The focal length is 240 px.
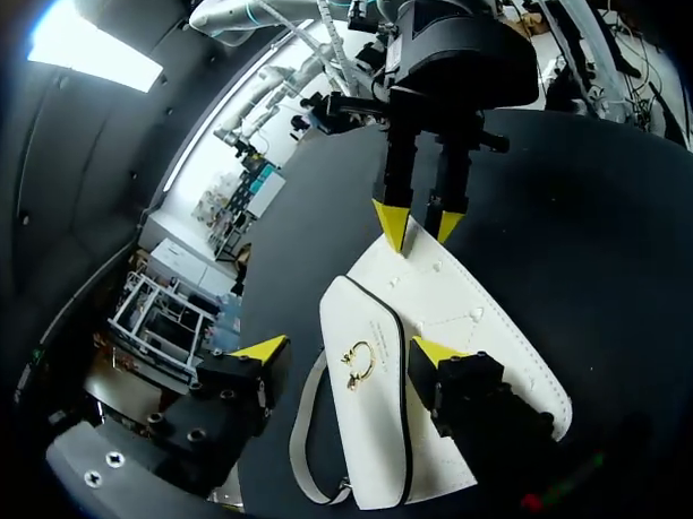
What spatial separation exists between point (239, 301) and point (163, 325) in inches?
56.11

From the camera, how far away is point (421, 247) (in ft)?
0.56

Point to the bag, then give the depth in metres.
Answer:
[366,422], 0.124 metres

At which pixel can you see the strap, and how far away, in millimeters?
(299, 441), 209 millimeters

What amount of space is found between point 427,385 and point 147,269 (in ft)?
17.06

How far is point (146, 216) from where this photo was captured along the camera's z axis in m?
4.34

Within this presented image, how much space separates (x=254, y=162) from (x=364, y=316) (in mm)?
5330

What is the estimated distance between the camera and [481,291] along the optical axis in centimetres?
11.7

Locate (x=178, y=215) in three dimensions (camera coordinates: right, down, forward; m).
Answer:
(-4.296, -1.113, 4.960)

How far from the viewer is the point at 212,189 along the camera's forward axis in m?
5.00

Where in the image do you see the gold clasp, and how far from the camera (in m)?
(359,366), 0.153 m

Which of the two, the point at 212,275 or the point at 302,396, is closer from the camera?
the point at 302,396

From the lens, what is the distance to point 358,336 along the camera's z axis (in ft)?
0.55

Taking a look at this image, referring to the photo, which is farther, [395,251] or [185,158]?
[185,158]

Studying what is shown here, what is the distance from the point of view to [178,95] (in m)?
3.51

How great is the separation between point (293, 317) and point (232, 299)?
372.1cm

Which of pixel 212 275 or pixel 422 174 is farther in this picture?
pixel 212 275

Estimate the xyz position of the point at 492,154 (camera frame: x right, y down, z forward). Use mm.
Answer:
(171, -124, 225)

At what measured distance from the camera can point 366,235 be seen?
34.8 centimetres

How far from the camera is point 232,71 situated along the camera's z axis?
3.70 metres
